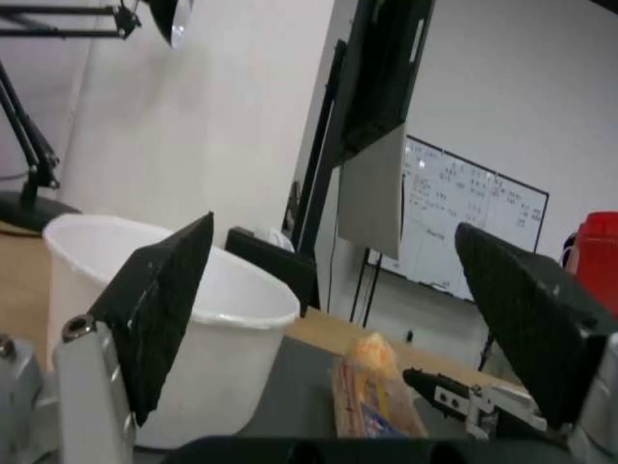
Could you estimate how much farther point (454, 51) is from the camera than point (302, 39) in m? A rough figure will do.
2.2 m
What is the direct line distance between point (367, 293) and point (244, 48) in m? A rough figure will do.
2.5 m
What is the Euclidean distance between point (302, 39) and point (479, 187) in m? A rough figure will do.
2.7 m
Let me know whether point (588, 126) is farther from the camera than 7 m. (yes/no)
No
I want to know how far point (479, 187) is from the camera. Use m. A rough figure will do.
2.9 m
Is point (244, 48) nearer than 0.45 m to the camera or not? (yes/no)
No
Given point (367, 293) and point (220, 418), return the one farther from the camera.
Point (367, 293)
